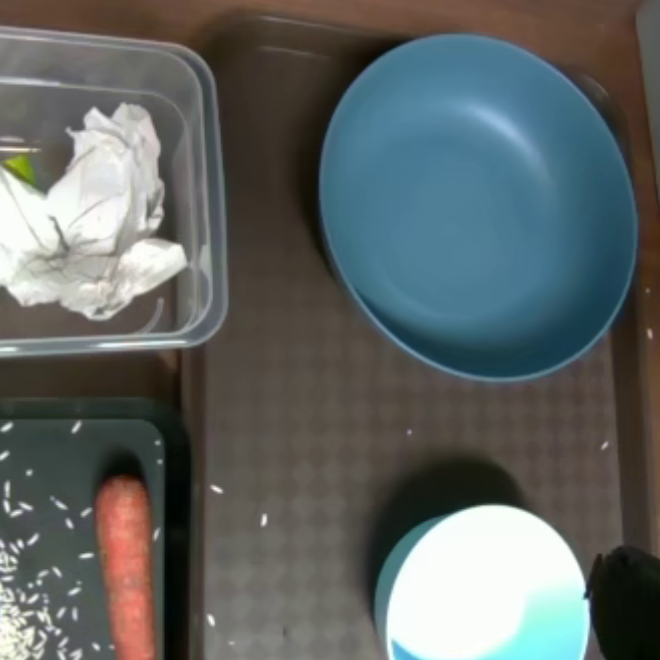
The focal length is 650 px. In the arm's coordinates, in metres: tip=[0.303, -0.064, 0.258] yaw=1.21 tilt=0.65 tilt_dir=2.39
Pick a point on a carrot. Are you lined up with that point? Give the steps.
Carrot: pixel (119, 500)
Going straight down, the gripper lands at: (147, 485)
Offset right in the image ≈ -0.013 m
Offset up in the image ≈ -0.007 m
Image right, in the arm's axes = (cos(yaw), sin(yaw)) = (cos(1.21), sin(1.21)) = (0.353, 0.936)
Image up, in the arm's axes = (-sin(yaw), cos(yaw)) = (-0.936, 0.353)
Move = offset right * image right + offset up * image up = -0.013 * (0.353, 0.936) + (-0.007) * (-0.936, 0.353) = (0.002, -0.015) m
New position = tip + move = (0.303, -0.064) + (0.002, -0.015) = (0.305, -0.079) m
Distance to move = sqrt(0.002^2 + (-0.015)^2) = 0.015 m
Lined up (within 0.02 m)? 0.015 < 0.02, so yes
